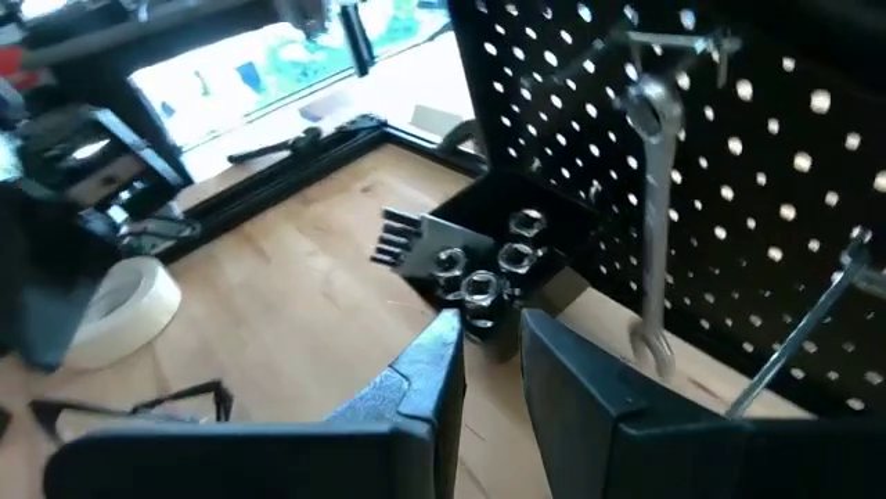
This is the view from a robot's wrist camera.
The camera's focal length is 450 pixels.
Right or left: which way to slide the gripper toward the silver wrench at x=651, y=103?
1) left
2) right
2
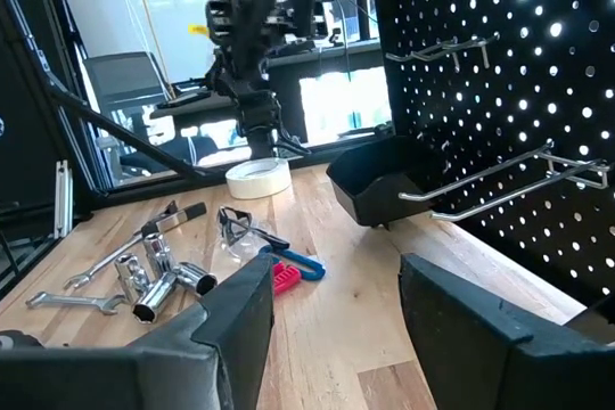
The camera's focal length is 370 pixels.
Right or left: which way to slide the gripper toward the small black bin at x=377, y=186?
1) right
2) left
1
